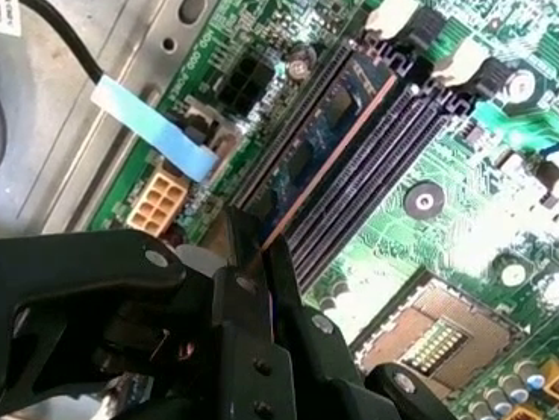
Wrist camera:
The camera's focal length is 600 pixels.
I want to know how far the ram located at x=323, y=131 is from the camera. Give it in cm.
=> around 16.8 cm
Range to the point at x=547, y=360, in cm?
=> around 21.0 cm
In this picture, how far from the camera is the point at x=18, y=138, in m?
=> around 0.182 m
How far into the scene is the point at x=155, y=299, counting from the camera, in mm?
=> around 106 mm
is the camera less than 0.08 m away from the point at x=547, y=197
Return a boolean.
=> false
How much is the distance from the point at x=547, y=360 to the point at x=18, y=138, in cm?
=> around 19.0 cm
